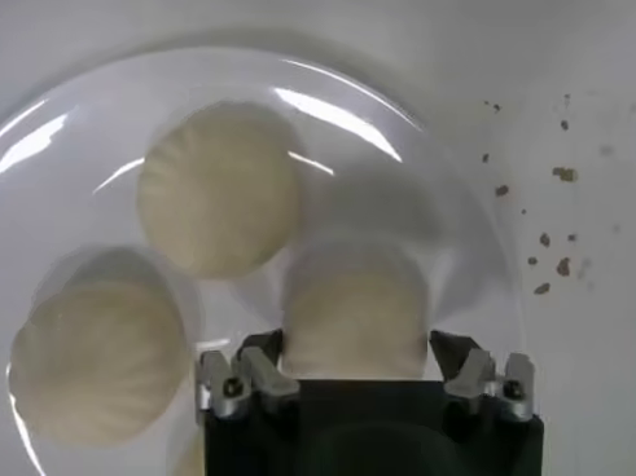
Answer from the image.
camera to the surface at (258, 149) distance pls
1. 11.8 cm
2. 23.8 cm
2. 23.8 cm

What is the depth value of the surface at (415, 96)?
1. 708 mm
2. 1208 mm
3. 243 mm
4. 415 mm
3. 243 mm

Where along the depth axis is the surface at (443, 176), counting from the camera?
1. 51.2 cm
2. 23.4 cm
2. 23.4 cm

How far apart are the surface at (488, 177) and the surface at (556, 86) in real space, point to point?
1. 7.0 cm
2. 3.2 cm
1. 7.0 cm

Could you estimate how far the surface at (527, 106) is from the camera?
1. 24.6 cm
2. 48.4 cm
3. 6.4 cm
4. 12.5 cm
1. 24.6 cm

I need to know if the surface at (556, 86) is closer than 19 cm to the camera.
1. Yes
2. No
2. No

